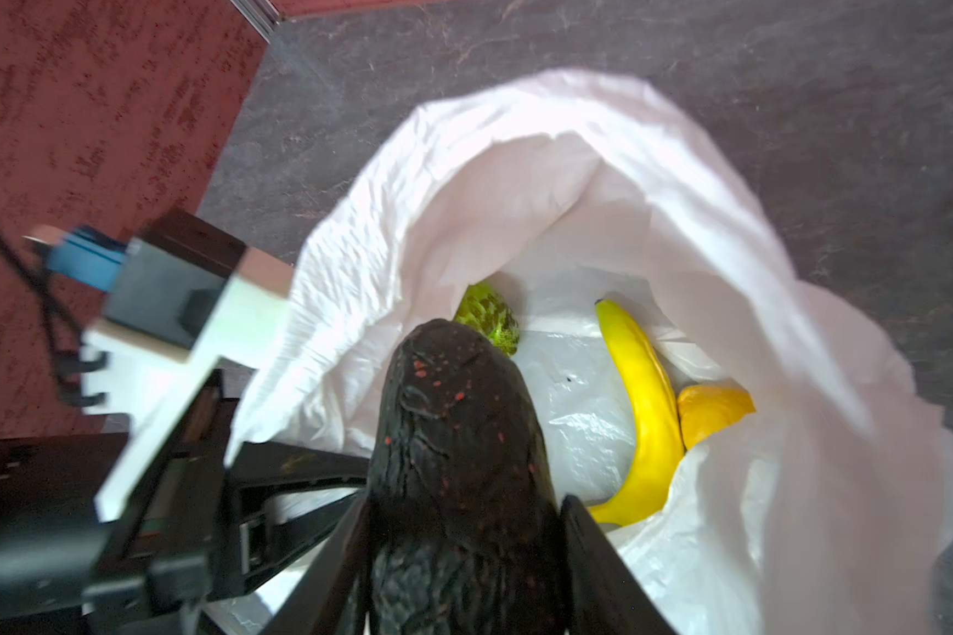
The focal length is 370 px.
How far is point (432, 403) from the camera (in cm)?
8.3
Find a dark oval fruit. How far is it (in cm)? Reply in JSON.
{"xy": [468, 550], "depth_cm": 6.8}
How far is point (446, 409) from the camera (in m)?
0.083
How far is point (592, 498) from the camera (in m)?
0.280
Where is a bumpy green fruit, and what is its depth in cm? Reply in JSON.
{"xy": [494, 315], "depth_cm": 29.8}
